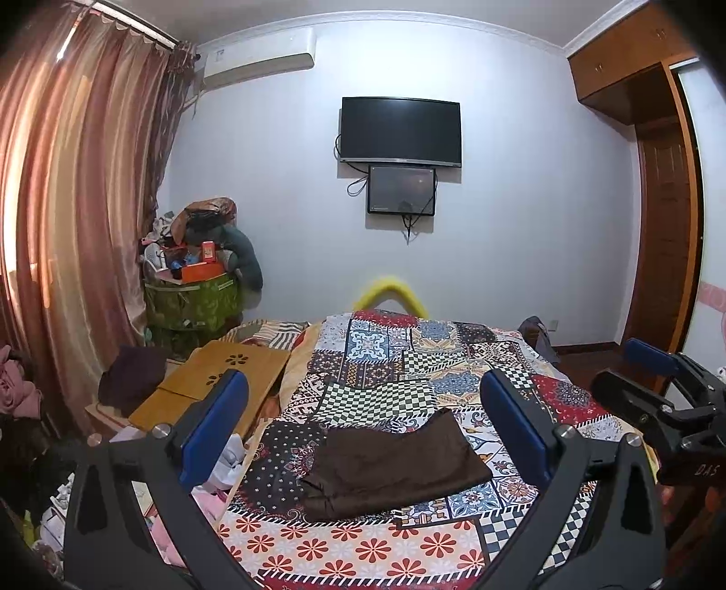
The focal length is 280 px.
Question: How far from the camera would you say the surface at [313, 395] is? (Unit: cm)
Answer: roughly 65.3 cm

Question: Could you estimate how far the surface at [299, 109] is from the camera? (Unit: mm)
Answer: roughly 1504 mm

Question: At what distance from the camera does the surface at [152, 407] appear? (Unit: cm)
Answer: roughly 53.5 cm

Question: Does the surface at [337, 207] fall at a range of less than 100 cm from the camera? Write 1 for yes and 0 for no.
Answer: 0

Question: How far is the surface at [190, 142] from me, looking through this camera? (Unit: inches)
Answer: roughly 62.4 in

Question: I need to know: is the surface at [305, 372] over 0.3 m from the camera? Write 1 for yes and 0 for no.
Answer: 1

